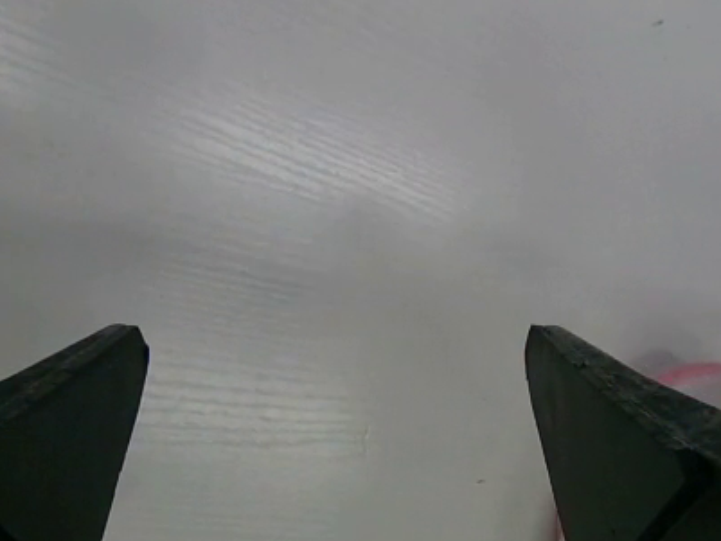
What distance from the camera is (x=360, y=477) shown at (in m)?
0.30

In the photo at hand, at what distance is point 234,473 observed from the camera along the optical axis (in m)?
0.27

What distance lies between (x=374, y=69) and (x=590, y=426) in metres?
0.19

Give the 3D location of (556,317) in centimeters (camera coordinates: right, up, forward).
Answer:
(9.6, -2.3, 34.6)

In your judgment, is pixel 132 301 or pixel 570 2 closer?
pixel 132 301

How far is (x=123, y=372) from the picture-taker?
140mm

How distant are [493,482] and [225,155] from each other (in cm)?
20.8

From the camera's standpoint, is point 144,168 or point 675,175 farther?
point 675,175

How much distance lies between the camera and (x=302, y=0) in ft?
0.82

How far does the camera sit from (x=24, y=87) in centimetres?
21.3

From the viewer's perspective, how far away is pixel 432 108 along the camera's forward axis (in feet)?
0.94

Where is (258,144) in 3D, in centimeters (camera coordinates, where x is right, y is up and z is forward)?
(-3.7, 4.5, 25.3)

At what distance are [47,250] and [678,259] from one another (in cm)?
31.8

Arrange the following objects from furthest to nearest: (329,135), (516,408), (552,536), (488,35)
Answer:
(552,536) > (516,408) > (488,35) > (329,135)

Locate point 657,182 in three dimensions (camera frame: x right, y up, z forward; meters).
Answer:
(0.154, 0.046, 0.364)

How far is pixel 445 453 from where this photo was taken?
32.6 centimetres

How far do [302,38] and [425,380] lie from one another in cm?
15.3

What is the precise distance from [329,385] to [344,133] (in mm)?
101

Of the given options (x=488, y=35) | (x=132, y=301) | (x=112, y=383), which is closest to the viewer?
(x=112, y=383)

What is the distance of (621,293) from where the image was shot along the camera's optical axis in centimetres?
36.6

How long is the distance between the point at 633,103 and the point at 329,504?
238 mm

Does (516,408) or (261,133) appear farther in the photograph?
(516,408)

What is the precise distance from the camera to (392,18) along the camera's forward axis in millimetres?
270
